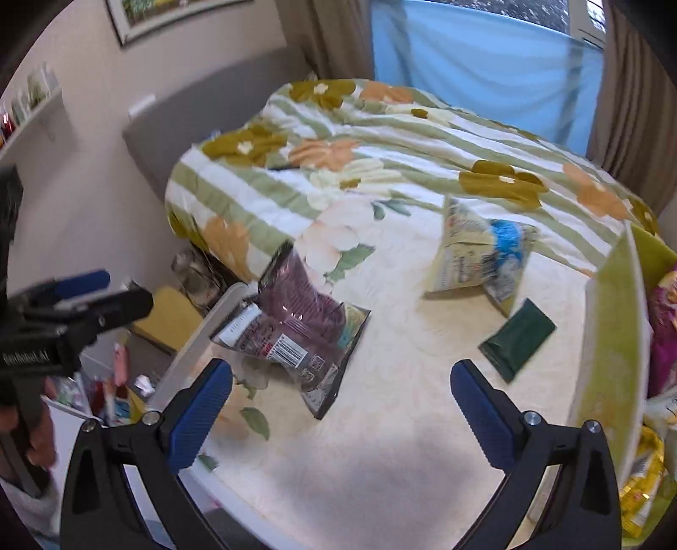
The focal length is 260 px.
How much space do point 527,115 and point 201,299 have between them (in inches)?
73.87

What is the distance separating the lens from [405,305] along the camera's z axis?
264 millimetres

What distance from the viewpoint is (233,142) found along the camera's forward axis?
31.70 inches

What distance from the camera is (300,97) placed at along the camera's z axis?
89.9 centimetres

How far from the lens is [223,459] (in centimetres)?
20.8

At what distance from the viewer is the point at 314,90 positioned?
91.5 centimetres

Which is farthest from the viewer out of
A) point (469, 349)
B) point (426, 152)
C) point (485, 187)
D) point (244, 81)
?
point (244, 81)

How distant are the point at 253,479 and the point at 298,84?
1.346m

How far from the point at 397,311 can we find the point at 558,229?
578 mm

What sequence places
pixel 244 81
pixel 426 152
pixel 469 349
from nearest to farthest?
pixel 469 349, pixel 426 152, pixel 244 81

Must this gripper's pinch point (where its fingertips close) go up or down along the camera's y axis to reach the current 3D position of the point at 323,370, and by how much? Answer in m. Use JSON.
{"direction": "down", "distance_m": 0.031}

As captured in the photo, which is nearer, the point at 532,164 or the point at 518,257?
the point at 518,257

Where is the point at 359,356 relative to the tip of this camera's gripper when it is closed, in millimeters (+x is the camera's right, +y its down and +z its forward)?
(19, 30, 117)

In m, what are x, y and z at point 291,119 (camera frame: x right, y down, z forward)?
(-0.187, -0.665, 0.853)

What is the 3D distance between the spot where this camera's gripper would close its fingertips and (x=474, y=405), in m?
0.069

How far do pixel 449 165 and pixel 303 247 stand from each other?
61.8 cm

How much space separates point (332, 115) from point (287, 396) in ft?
3.524

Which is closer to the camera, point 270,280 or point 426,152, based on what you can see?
point 270,280

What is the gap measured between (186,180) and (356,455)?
93.2cm

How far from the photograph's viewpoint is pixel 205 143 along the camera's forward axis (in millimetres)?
774

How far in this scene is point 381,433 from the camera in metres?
0.207

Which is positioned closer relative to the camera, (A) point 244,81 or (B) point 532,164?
(B) point 532,164

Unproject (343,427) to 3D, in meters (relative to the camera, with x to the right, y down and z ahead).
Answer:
(0.005, 0.128, 0.215)

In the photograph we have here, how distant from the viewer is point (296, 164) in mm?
799

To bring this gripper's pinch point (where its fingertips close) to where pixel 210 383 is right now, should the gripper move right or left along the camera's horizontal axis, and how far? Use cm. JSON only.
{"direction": "left", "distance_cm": 5.3}

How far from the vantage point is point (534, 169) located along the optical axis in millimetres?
585

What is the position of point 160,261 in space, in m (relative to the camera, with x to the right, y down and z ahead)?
(-0.855, -0.128, 1.027)
